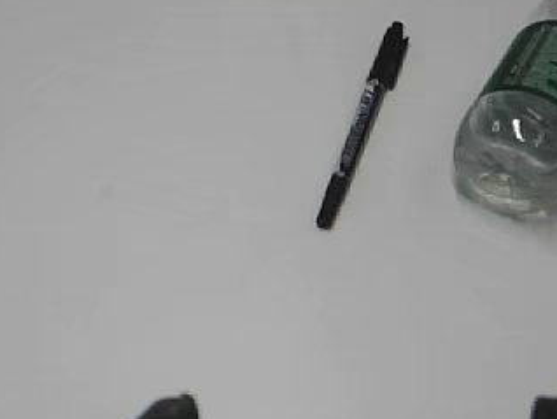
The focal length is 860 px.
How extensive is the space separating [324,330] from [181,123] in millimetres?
143

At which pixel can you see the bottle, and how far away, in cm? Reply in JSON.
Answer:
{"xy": [552, 102], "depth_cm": 38.1}

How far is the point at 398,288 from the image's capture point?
1.293ft

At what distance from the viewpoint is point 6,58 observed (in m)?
0.489

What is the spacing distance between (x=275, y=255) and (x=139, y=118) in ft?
0.369

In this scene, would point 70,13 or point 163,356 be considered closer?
point 163,356

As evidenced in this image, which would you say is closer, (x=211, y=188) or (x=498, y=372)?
(x=498, y=372)

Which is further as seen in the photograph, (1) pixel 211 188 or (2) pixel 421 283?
(1) pixel 211 188

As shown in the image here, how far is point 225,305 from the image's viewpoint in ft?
1.289

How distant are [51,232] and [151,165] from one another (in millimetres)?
59

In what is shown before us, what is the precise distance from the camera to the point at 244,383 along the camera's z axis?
371mm

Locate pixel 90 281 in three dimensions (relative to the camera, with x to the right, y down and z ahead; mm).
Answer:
(-86, 33, 403)

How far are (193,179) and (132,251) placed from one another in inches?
1.94

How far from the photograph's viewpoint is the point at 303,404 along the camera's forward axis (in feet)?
1.193

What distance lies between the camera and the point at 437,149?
441mm

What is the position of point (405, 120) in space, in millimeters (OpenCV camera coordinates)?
(67, -47, 453)

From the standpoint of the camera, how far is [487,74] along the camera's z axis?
1.542 ft

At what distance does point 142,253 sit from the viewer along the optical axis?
1.348ft
